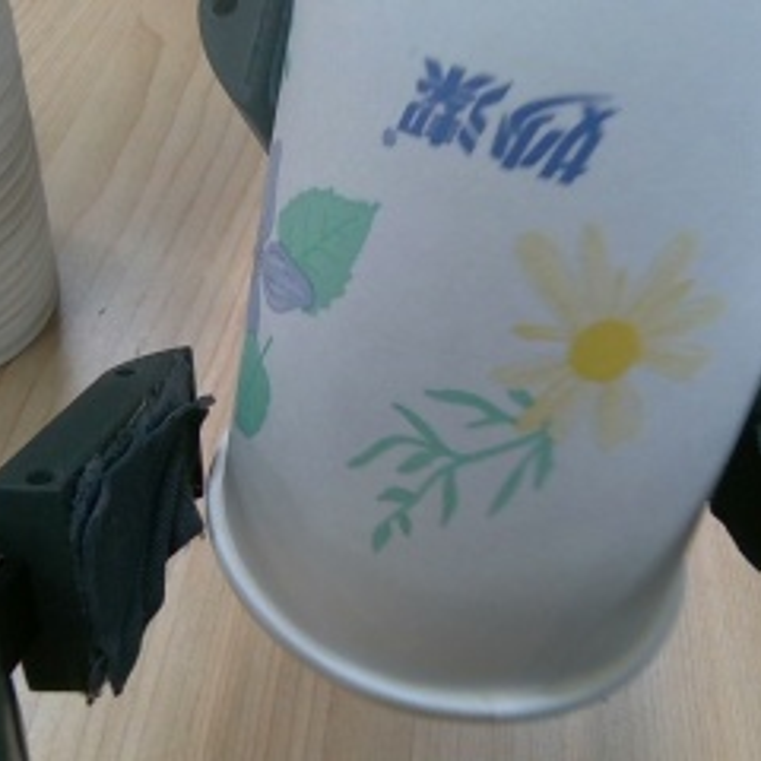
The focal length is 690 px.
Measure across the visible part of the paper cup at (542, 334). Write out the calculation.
Actual span ≈ 5.4 cm
Opposite edges: (256, 284), (758, 373)
Apparent span = √((758 - 256)² + (373 - 284)²) = 510 px
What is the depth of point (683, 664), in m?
0.196
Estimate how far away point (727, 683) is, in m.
0.197
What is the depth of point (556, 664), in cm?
8.9
